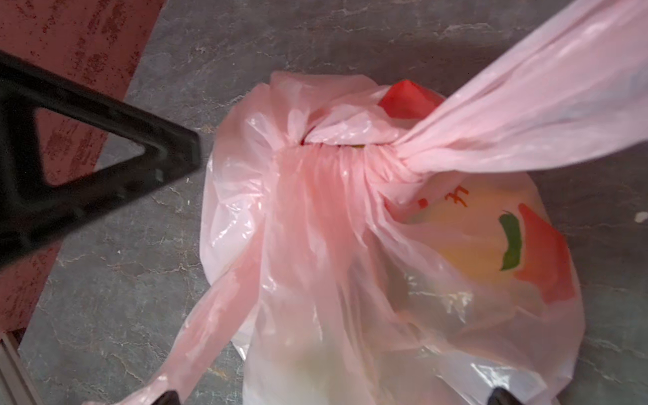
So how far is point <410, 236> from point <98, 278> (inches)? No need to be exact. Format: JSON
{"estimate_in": 19}

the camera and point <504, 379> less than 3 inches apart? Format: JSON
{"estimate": false}

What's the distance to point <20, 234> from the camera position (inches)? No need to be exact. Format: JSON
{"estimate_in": 4}

